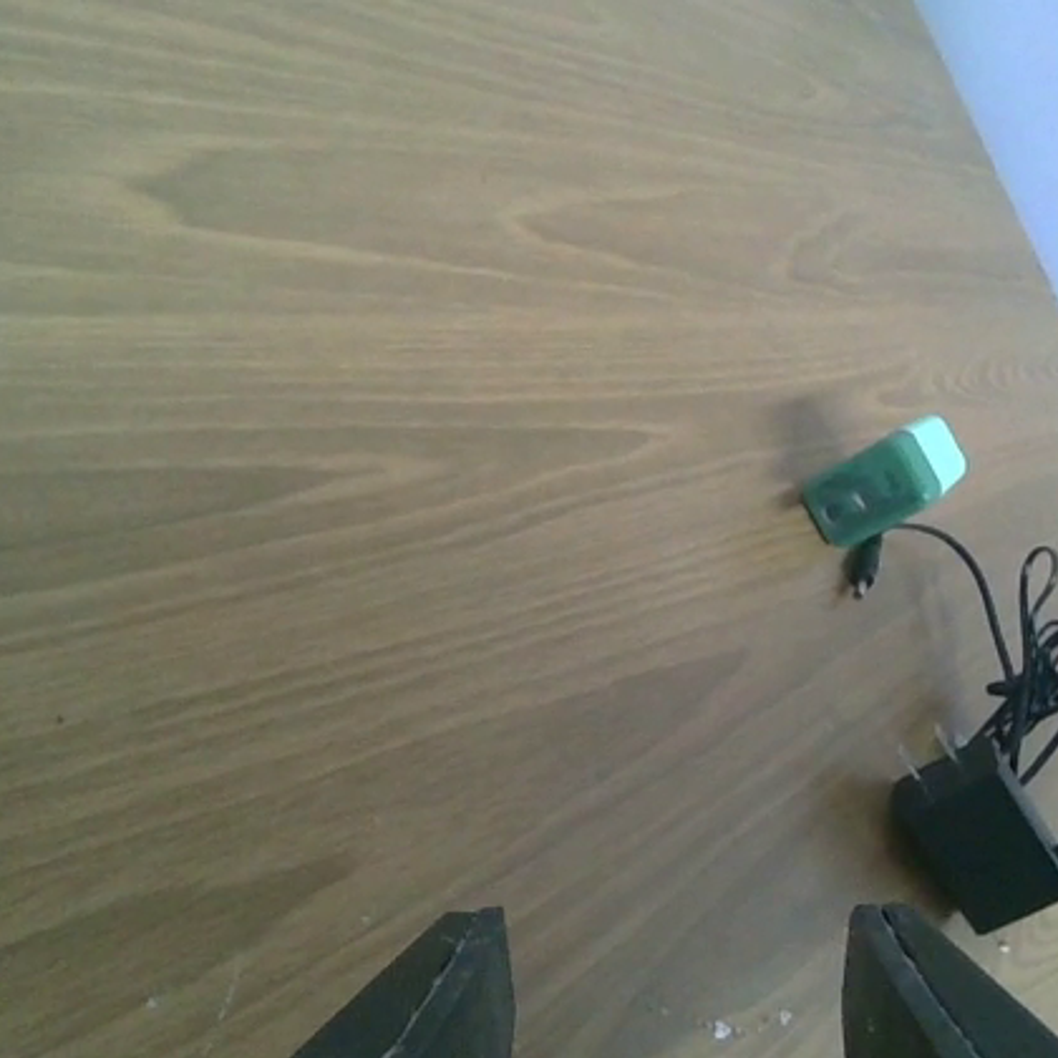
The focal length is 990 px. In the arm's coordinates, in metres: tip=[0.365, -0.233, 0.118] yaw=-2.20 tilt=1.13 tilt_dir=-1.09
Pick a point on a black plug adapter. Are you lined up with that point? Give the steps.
Black plug adapter: pixel (978, 845)
Where the gripper would land if lowered vertically: (242, 1050)
Gap right in the image ≈ 0.199 m
Gap up in the image ≈ 0.065 m
Image right, in the arm's axes = (cos(yaw), sin(yaw)) = (cos(-2.20), sin(-2.20)) = (-0.589, -0.808)
Image up, in the arm's axes = (-sin(yaw), cos(yaw)) = (0.808, -0.589)
Move = gap right · image right + gap up · image up = 0.199 · (-0.589, -0.808) + 0.065 · (0.808, -0.589) = (-0.065, -0.199) m
Goal = tip + move = (0.365, -0.233) + (-0.065, -0.199) = (0.300, -0.432) m
Distance to move = √((-0.065)² + (-0.199)²) = 0.209 m
Lined up (within 0.02 m)? 0.209 ≥ 0.02, so no
